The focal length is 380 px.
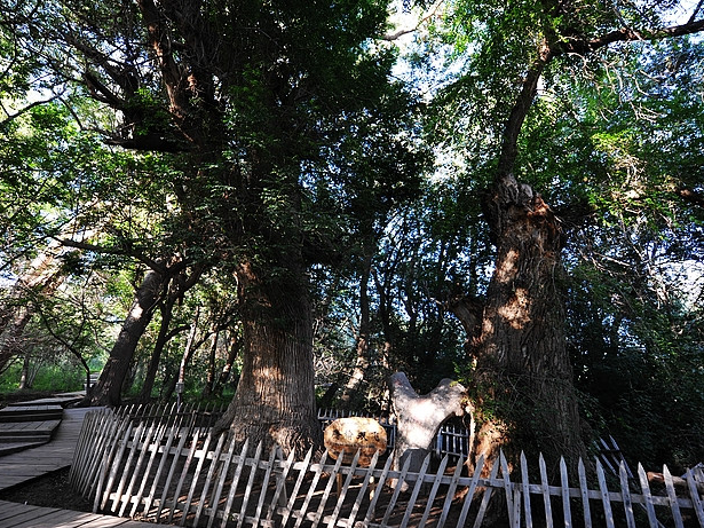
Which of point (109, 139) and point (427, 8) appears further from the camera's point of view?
point (427, 8)

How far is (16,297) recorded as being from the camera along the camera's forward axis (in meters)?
9.78

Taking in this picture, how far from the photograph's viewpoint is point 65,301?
11803 millimetres

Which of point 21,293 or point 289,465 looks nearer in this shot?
point 289,465

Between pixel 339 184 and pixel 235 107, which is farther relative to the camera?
pixel 339 184

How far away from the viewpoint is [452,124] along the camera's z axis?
407 inches

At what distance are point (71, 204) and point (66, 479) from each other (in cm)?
575

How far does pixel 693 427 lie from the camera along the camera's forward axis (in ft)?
25.2

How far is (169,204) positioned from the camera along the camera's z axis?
10.2 m

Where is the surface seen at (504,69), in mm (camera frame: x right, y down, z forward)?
(3265, -4190, 8262)

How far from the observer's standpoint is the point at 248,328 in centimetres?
784

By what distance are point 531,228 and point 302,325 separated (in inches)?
188

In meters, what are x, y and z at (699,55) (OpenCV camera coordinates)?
(8.60, -5.15, 9.66)

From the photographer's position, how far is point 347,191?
8.41 meters

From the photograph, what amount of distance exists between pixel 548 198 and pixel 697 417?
5.37m

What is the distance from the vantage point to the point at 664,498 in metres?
3.48

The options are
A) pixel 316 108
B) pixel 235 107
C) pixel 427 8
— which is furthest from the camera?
pixel 427 8

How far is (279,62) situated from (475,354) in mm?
7339

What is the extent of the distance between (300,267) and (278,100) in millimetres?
4024

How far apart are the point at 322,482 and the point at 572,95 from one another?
32.9 ft

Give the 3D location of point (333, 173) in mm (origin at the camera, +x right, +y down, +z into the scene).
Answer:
(-410, -1952, 8162)

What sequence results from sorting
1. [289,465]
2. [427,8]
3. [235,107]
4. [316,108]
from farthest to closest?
[427,8], [316,108], [235,107], [289,465]

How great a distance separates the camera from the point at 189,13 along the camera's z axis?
668cm
